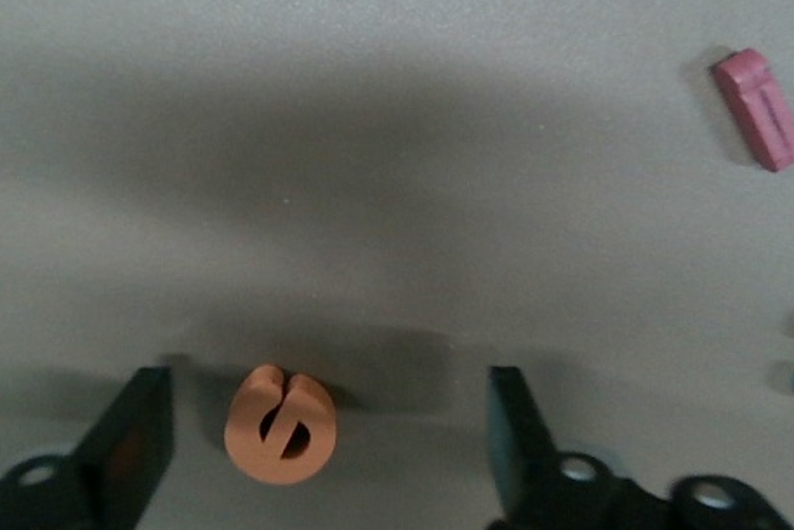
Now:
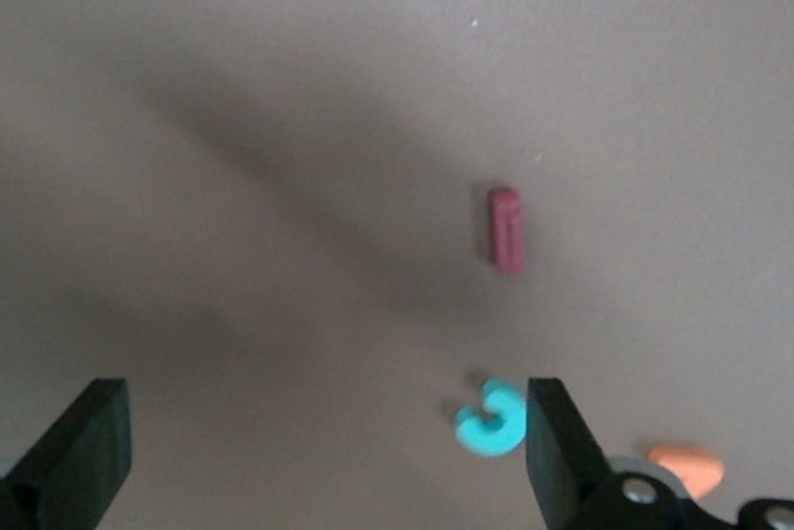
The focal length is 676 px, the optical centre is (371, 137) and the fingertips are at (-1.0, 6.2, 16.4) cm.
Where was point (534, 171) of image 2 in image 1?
[758, 11]
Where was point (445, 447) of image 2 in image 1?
out of view
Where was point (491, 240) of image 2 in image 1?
[744, 128]
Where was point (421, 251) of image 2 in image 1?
[652, 188]
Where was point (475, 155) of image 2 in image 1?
[668, 27]
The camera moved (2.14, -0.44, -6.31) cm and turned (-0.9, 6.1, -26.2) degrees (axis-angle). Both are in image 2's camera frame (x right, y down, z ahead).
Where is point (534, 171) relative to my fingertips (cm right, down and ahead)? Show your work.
In image 1: (758, 11)
Lens distortion: small
With the camera's turn undone = (758, 11) rotated by (0.9, -6.1, 26.2) degrees = (687, 166)
Disparity in x = 687 - 534 = 153 px
Pixels from centre = 687 - 371 = 316 px
Depth = (focal length · move right - pixels from centre · move ahead) / disparity = (676 · 2.14 - 316 · (-6.31)) / 153 = (1446.64 - (-1993.96)) / 153 = 3440.6 / 153 = 22.5 cm
Right of the camera = (x - centre x) · depth / focal length = (534 - 371) · 22.5 / 676 = 5.4 cm
Down from the camera = (y - centre y) · depth / focal length = (171 - 137) · 22.5 / 676 = 1.1 cm
Offset = (right, down, depth) - fingertips = (5.4, 1.1, 22.5) - (-1.0, 6.2, 16.4) = (6.4, -5.1, 6.1) cm
Between the fingers? no
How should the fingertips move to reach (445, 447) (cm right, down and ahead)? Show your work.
In image 1: out of view, so can't triangulate
Depth by eye ≈ 24.1 cm
Right of the camera = (x - centre x) · depth / focal length = (445 - 371) · 24.1 / 676 = 2.6 cm
Down from the camera = (y - centre y) · depth / focal length = (447 - 137) · 24.1 / 676 = 11.1 cm
Offset = (right, down, depth) - fingertips = (2.6, 11.1, 24.1) - (-1.0, 6.2, 16.4) = (3.6, 4.9, 7.7) cm
Between the fingers? no
